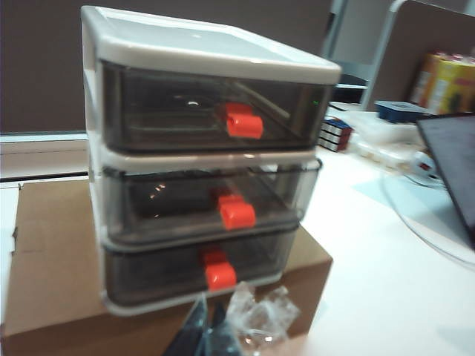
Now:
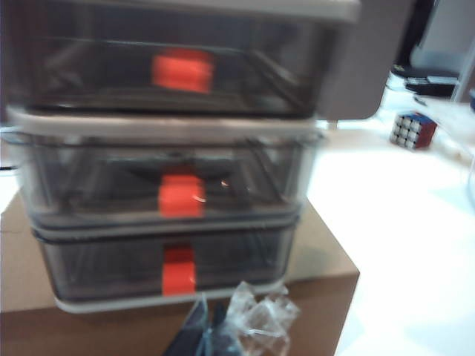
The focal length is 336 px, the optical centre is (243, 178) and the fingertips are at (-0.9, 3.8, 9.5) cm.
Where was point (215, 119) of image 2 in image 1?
[252, 152]
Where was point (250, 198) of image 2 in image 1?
[267, 210]
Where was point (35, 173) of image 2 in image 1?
[118, 200]
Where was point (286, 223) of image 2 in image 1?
[291, 227]
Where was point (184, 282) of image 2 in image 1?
[224, 278]
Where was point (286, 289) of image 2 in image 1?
[283, 278]
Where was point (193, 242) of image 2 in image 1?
[222, 246]
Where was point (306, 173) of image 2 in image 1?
[309, 190]
